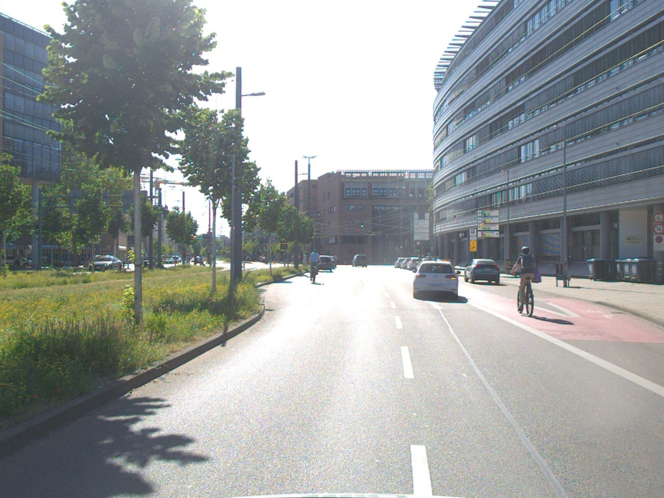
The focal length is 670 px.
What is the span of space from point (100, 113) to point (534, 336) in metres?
8.96

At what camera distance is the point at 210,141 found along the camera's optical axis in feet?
70.9

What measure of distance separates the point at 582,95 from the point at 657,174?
10382 millimetres

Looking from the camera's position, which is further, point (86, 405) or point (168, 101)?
point (168, 101)

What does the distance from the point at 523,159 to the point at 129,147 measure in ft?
165

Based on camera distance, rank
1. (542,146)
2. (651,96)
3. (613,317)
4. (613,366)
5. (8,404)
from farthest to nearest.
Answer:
(542,146)
(651,96)
(613,317)
(613,366)
(8,404)

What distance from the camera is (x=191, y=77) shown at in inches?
474

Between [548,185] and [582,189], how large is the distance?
5659 millimetres

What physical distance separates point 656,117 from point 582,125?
8.84m

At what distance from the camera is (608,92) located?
140 feet

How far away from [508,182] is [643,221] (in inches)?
669

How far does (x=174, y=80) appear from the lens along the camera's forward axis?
1034 cm

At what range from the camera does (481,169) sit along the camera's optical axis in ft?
224

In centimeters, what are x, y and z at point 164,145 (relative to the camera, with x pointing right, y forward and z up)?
(-269, 1070, 158)

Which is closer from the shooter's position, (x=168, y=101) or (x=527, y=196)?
(x=168, y=101)

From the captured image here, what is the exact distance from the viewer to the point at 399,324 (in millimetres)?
14843

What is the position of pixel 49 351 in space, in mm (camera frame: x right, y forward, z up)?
(-3112, 7320, -1076)

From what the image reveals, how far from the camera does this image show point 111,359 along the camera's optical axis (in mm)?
7656

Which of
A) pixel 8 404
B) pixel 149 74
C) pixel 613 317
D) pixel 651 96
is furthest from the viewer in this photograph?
pixel 651 96

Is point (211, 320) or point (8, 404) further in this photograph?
point (211, 320)

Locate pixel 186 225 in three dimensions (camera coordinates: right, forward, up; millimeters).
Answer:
(-14874, 67992, 2283)

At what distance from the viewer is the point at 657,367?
384 inches

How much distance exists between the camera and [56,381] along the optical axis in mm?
6374
